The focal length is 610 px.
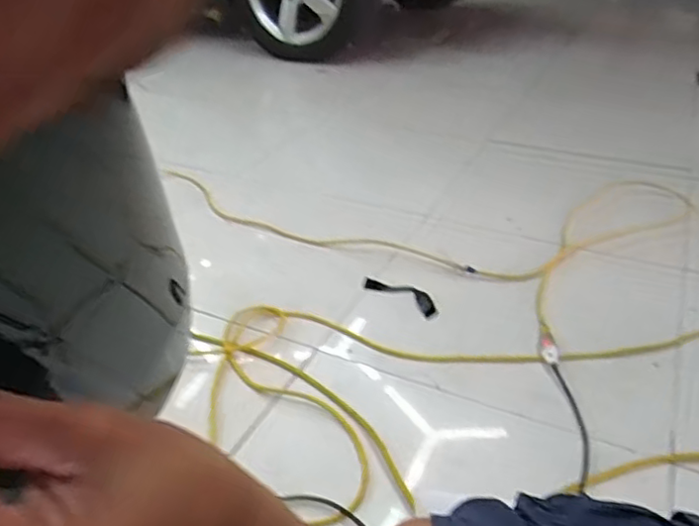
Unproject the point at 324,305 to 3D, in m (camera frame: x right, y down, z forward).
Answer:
(-0.052, 0.088, 1.252)

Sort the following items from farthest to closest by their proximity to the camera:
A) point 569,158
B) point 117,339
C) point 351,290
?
point 569,158
point 351,290
point 117,339

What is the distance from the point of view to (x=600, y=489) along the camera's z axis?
87.6 centimetres

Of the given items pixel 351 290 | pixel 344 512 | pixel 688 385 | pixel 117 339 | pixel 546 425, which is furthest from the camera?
pixel 351 290

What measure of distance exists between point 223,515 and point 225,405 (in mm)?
894

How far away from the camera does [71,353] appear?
21.09 inches

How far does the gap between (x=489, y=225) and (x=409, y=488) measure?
0.87 m

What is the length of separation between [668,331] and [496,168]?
0.93 m

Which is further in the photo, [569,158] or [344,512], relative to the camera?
[569,158]

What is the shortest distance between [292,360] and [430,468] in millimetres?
327

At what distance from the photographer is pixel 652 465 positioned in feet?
2.99

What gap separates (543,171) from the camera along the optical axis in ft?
6.60

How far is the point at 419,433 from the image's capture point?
0.95 metres

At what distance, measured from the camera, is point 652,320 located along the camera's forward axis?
1225mm

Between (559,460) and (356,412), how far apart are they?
31.6cm

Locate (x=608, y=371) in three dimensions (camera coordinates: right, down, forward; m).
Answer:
(0.459, 0.194, 1.097)

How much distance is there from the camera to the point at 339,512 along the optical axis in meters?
0.83

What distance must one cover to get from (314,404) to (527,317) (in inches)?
20.01

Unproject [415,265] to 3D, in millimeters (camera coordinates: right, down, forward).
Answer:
(145, 7, 1359)

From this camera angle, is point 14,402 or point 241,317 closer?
point 14,402

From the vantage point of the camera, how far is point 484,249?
154.7cm

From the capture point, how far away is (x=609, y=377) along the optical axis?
1.09 m

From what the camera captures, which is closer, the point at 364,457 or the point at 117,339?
the point at 117,339
